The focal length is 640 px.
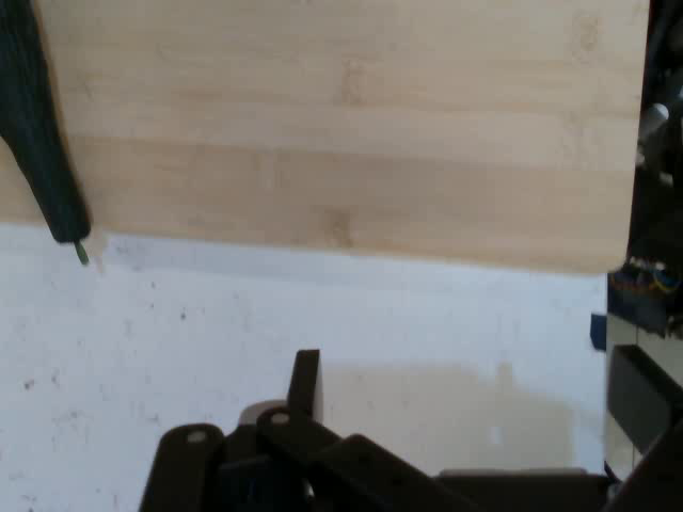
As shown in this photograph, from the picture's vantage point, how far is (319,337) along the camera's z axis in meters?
0.38
